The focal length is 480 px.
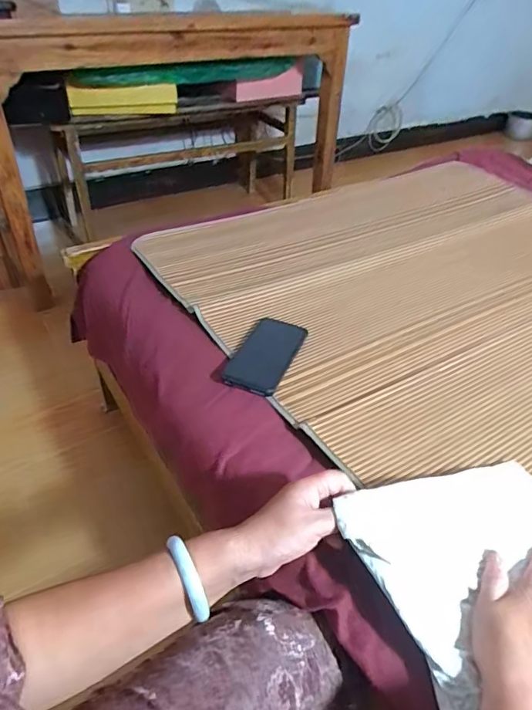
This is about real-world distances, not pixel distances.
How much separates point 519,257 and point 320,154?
110.8 centimetres

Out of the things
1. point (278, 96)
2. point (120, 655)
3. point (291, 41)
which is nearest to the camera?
point (120, 655)

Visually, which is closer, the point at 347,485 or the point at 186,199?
the point at 347,485

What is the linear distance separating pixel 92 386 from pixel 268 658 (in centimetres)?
97.6

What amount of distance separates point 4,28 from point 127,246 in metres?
0.683

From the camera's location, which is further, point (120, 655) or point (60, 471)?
point (60, 471)

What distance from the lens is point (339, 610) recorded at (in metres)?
0.449

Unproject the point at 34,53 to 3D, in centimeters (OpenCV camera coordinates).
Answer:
(-61.6, -80.1, 127.6)

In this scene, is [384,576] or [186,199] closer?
[384,576]

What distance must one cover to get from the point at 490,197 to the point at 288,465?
98.4 centimetres

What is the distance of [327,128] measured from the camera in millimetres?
1810

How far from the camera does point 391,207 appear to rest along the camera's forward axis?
1162 mm

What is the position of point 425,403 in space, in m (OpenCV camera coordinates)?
(0.223, 0.067, 0.669)

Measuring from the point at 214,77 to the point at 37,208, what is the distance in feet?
3.550

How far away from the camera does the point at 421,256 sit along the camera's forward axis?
1002 millimetres

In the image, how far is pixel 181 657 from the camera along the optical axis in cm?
46.8

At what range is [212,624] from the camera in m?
0.503

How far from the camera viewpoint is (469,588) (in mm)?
447

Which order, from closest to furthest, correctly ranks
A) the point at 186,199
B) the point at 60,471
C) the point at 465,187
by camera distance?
the point at 60,471
the point at 465,187
the point at 186,199

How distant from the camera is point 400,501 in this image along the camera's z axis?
47.7 centimetres

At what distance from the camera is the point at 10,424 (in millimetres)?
1203

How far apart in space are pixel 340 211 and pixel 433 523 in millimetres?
801

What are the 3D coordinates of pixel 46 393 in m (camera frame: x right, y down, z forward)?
(-0.582, 0.103, 1.272)
